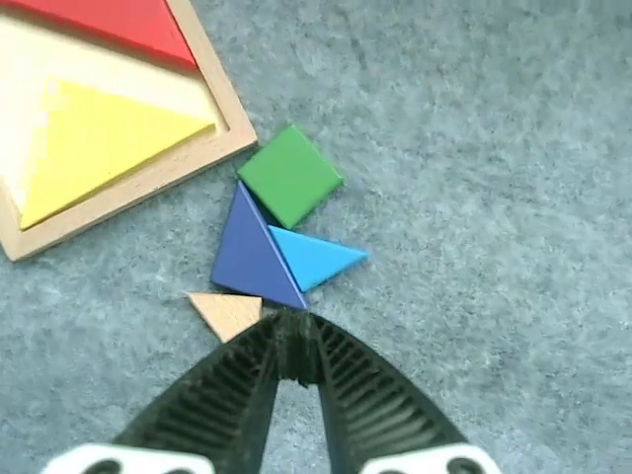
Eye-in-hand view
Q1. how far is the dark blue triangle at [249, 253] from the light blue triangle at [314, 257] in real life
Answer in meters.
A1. 0.029 m

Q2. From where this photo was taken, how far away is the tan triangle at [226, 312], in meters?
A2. 0.197 m

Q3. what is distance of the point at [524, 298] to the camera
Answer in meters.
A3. 0.211 m

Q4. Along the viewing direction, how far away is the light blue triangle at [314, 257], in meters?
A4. 0.198 m

